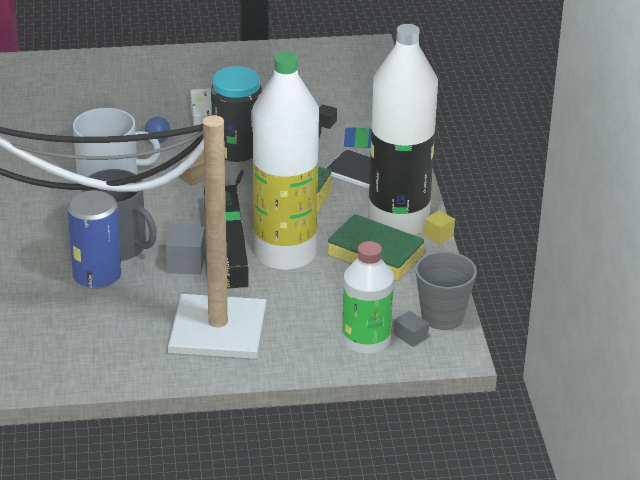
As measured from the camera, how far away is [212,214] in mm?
2227

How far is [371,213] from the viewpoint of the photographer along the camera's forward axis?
2.535 metres

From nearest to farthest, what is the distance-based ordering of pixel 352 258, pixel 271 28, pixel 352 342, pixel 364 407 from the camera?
pixel 352 342 < pixel 352 258 < pixel 364 407 < pixel 271 28

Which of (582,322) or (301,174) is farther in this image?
(582,322)

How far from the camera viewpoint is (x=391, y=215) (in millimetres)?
2508

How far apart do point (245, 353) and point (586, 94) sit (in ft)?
2.917

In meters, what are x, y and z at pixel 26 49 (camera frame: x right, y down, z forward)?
(-0.742, -0.481, 4.504)

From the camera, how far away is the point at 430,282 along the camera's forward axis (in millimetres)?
2381

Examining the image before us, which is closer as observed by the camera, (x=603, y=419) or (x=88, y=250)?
(x=88, y=250)

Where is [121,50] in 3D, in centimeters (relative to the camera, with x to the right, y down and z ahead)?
(-32.7, -31.2, 293.7)

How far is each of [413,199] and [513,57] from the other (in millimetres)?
2087

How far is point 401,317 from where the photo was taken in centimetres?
234.1

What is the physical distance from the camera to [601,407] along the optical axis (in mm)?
2926

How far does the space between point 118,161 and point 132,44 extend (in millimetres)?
1985

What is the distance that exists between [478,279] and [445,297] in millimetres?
1455

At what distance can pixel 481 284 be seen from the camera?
147.49 inches

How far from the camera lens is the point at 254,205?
7.993ft
